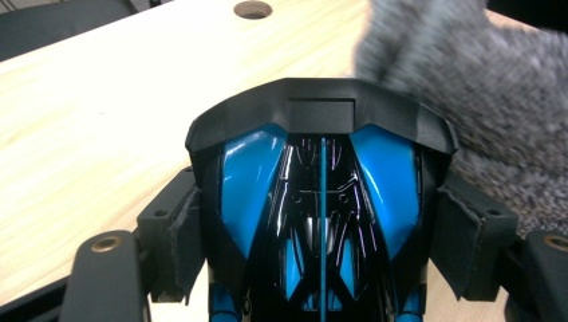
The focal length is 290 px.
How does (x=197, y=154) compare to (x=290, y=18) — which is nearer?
(x=197, y=154)

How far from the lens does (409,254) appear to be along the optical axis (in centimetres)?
7.4

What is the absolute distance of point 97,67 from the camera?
290 millimetres

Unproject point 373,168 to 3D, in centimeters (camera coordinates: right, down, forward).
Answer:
(2.2, 0.2, 7.3)

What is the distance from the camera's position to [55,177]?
8.42 inches

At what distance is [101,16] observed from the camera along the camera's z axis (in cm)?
76.6

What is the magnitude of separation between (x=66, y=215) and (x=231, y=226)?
0.184 metres

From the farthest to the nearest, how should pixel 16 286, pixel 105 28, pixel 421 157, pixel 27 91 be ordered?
pixel 105 28 > pixel 27 91 > pixel 16 286 > pixel 421 157

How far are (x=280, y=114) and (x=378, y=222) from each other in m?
0.036

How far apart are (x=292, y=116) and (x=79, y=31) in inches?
34.89

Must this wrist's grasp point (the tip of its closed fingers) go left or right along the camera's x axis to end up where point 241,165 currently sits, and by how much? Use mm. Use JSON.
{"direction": "left", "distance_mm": 20}

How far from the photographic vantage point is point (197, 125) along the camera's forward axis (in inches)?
2.90

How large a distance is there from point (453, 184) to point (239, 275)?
2.41 inches

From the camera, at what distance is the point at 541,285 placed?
0.049 meters

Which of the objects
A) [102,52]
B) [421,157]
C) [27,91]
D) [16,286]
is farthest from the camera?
[102,52]

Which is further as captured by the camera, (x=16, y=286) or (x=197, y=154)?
(x=16, y=286)

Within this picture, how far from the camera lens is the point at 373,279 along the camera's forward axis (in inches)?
2.91

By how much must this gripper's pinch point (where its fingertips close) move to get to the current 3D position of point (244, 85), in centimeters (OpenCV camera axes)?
(-4.9, -8.2, 17.2)

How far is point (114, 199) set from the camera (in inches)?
8.12

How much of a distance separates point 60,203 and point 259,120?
0.203 metres

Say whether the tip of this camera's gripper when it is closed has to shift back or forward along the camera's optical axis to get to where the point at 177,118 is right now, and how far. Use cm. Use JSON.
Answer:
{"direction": "forward", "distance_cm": 14.1}

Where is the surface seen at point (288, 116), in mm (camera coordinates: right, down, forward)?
(1, -11, 72)

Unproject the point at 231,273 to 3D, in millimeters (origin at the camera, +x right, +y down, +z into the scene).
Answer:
(-14, 29, 75)

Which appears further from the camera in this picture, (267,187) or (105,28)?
(105,28)

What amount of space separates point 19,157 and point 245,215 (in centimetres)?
24.5

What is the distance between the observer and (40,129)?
0.240m

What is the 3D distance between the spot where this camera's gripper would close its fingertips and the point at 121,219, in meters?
0.151
